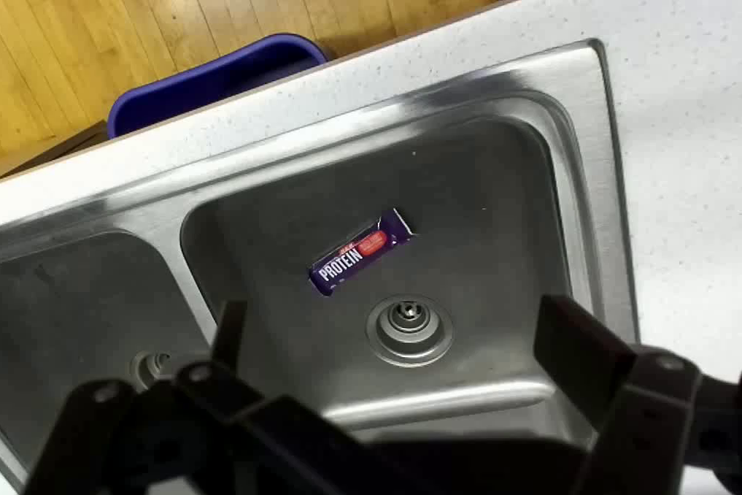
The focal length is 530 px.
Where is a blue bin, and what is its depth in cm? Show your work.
Pixel: (201, 87)
Edge pixels: (108, 117), (314, 43)
Apparent span = sqrt((314 - 108)^2 + (117 - 43)^2) = 219 px
True span: about 35.7 cm
Distance = focal length * true span / apparent span = 530 * 35.7 / 219 = 86.4 cm
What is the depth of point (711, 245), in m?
0.46
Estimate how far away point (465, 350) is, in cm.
70.7
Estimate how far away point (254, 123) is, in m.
0.47
